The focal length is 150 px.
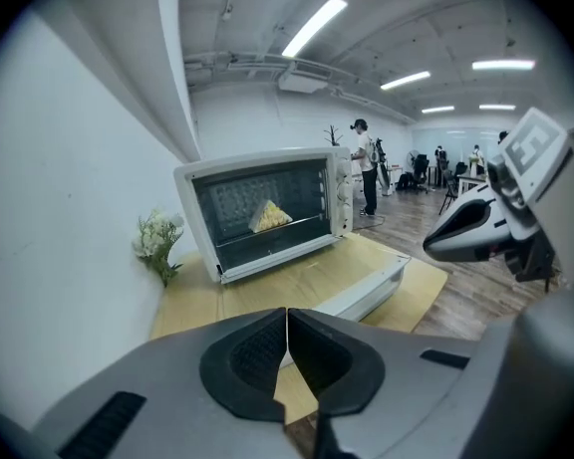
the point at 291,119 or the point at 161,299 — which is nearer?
the point at 161,299

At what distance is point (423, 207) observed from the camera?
2.708 metres

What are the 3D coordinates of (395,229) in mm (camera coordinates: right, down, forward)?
(1661, -14, 2038)

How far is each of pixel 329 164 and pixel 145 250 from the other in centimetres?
50.0

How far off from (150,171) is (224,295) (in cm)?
60.1

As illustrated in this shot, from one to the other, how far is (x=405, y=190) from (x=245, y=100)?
5.272m

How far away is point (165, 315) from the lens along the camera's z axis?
24.9 cm

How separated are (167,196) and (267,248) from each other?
643 millimetres

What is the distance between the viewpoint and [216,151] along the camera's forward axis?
2630 millimetres

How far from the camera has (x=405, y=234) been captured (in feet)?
6.033

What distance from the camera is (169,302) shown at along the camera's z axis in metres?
0.288

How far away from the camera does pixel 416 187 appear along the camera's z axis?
3874mm

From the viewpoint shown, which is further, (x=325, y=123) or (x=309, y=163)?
(x=325, y=123)

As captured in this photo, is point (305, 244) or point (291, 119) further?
point (291, 119)

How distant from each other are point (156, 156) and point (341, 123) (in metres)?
4.398

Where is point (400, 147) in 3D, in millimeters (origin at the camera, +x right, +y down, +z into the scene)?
(4250, -3122, 4549)

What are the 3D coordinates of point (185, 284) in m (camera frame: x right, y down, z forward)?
(-0.279, 0.149, 0.352)

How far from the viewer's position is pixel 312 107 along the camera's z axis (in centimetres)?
314.8

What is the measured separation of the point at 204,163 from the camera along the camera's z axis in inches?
9.49

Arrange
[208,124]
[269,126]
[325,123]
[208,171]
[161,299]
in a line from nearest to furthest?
[208,171] < [161,299] < [208,124] < [269,126] < [325,123]

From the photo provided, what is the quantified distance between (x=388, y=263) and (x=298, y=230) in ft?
0.803

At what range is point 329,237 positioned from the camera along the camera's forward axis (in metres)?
0.430

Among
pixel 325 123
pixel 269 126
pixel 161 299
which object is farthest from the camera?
pixel 325 123
